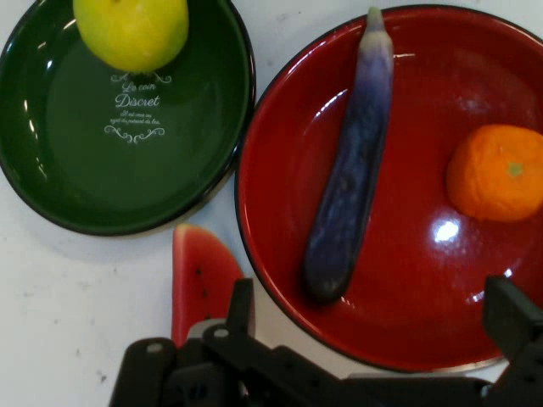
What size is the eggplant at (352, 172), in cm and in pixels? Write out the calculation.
True size ≈ 18.6 cm
Endpoints: (319, 301), (388, 37)
Size in pixels = √((388 - 319)² + (301 - 37)²) = 273 px
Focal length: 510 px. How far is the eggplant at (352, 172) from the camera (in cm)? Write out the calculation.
Depth = focal length × true size / size in pixels = 510 × 18.6 / 273 = 34.7 cm
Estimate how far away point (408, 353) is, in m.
0.335
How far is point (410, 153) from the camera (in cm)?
37.7
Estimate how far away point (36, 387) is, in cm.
41.7
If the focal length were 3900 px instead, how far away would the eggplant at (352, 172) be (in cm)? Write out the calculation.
Depth = focal length × true size / size in pixels = 3900 × 18.6 / 273 = 265.7 cm
